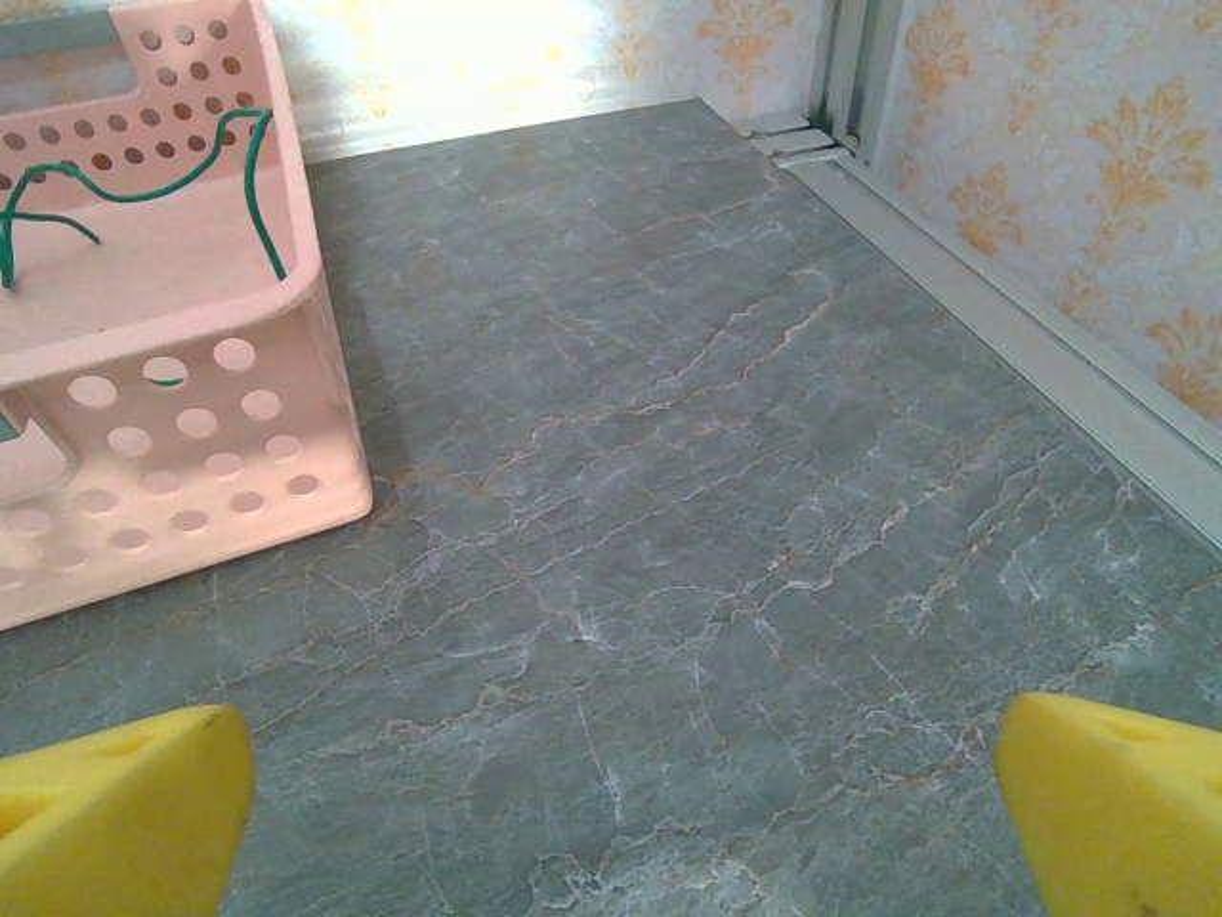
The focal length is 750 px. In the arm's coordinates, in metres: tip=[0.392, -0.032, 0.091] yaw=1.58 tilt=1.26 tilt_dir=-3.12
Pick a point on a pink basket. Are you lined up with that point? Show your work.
Pink basket: pixel (176, 400)
Going straight down, the gripper lands at: (643, 912)
Error right in the image ≈ -0.099 m
Error up in the image ≈ 0.084 m
Image right, in the arm's axes = (cos(yaw), sin(yaw)) = (cos(1.58), sin(1.58)) = (-0.009, 1.000)
Image up, in the arm's axes = (-sin(yaw), cos(yaw)) = (-1.000, -0.009)
Move = error right × image right + error up × image up = -0.099 × (-0.009, 1.000) + 0.084 × (-1.000, -0.009) = (-0.083, -0.100) m
Target = tip + move = (0.392, -0.032) + (-0.083, -0.100) = (0.309, -0.132) m
Length of the move = √((-0.083)² + (-0.100)²) = 0.130 m
Lined up (within 0.02 m)? 0.130 ≥ 0.02, so no
